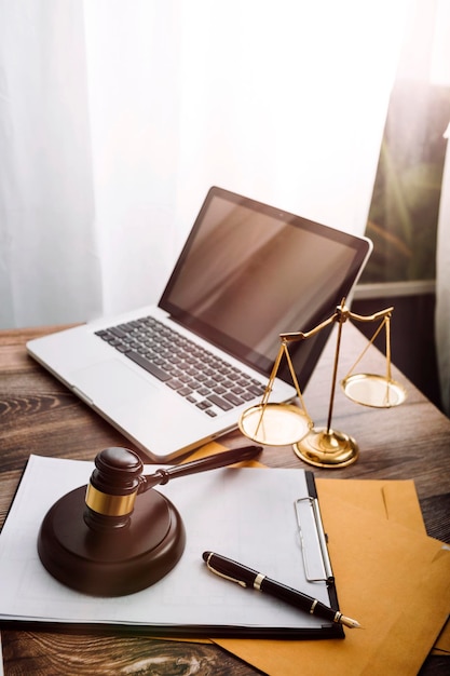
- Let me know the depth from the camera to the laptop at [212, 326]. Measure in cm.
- 129.0 centimetres
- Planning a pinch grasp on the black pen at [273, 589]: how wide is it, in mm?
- 12 millimetres
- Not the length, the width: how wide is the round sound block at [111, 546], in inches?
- 5.1 inches
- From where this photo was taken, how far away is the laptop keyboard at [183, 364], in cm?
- 123.3 centimetres
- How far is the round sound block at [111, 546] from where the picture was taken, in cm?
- 93.5 centimetres
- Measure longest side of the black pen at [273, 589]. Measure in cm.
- 14.8 centimetres
